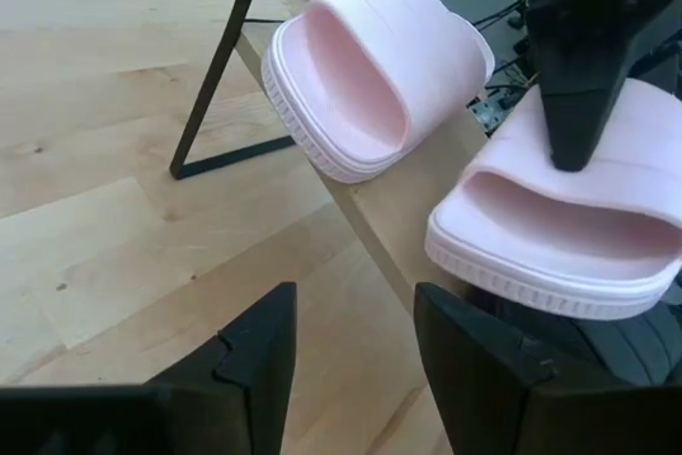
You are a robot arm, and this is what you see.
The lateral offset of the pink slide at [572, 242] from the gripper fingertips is 10.0 centimeters right.
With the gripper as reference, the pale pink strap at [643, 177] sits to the right.
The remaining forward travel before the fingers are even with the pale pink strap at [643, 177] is 6.6 centimeters.
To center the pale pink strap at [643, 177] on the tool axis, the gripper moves 11.8 centimeters right and 2.0 centimeters up.
